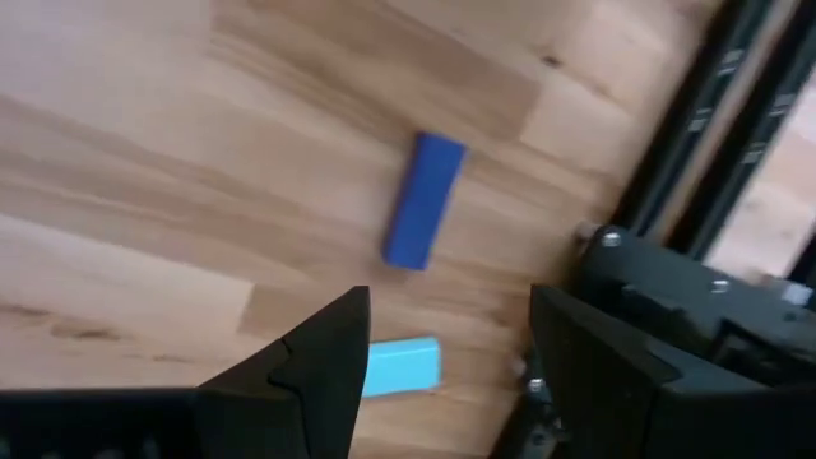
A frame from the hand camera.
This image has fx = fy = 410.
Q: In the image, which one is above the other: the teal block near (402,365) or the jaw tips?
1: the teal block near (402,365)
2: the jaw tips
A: 2
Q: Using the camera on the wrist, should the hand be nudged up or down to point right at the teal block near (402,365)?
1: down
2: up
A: 1
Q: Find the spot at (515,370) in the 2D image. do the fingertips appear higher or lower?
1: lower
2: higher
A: 2
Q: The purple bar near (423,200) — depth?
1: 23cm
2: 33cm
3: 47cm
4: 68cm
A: 1
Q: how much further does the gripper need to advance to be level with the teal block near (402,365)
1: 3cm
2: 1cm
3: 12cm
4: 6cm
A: 3
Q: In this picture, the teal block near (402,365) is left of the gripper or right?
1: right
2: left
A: 2
